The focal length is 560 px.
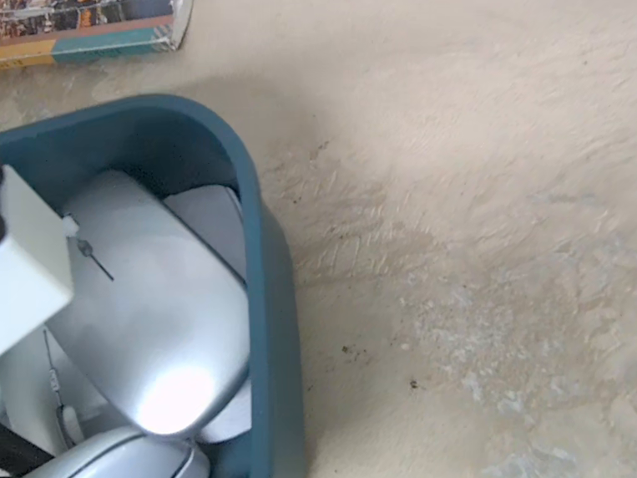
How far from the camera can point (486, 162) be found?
228mm

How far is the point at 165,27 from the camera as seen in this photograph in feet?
0.957

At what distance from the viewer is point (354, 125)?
0.828 ft

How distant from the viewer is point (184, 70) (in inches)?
11.59

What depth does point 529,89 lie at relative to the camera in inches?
9.12

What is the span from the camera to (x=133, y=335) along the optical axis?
0.208 m

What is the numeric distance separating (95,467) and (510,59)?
0.217 metres

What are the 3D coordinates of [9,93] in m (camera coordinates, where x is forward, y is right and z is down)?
(0.329, -0.173, -0.076)

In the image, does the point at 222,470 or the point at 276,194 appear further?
the point at 276,194

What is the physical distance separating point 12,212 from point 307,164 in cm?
14.5

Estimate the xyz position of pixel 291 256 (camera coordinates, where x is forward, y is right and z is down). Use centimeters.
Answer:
(23.3, -1.0, 0.7)

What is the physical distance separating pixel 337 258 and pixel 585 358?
0.330 ft

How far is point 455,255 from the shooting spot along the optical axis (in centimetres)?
21.9

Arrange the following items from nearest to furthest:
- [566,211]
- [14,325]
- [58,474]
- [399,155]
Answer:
[14,325], [58,474], [566,211], [399,155]

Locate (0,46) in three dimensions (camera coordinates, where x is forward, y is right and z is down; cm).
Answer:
(32.6, -17.6, -9.9)

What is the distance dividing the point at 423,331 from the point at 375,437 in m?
0.041

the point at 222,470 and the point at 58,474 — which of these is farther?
the point at 222,470

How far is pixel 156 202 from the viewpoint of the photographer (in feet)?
0.727

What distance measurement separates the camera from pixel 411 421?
0.670ft

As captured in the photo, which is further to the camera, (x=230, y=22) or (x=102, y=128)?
(x=230, y=22)

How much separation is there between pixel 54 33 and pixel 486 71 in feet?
0.752

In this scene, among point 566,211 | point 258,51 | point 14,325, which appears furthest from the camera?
point 258,51

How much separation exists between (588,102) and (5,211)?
0.674 ft
